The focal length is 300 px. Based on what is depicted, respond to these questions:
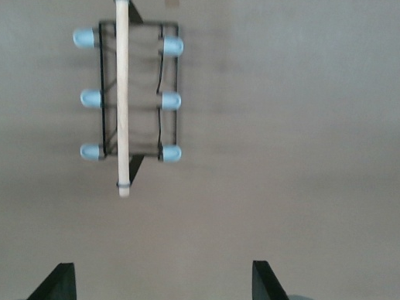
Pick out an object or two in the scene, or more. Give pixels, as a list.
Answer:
- holder [131, 96]

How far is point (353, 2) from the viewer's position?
51.2 cm

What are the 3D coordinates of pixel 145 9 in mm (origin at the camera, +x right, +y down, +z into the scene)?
(-91, -231, 491)

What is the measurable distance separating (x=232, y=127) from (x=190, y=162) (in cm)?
9.9

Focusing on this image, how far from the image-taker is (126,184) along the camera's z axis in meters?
0.372

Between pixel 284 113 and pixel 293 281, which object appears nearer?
pixel 284 113

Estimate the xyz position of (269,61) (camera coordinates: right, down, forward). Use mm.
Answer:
(120, -153, 526)

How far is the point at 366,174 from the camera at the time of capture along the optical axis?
23.19 inches

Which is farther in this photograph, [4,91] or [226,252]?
[226,252]

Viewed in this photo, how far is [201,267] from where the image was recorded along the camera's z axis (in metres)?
0.615

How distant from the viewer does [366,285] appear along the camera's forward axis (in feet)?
2.136

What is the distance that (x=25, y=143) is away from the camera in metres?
0.528

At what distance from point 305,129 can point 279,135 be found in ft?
0.161

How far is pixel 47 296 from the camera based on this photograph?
0.384 ft

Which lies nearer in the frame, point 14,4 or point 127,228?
point 14,4

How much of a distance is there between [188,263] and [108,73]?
40.1cm

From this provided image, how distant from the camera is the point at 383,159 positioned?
0.584 meters

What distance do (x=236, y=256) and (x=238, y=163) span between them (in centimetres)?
19.8
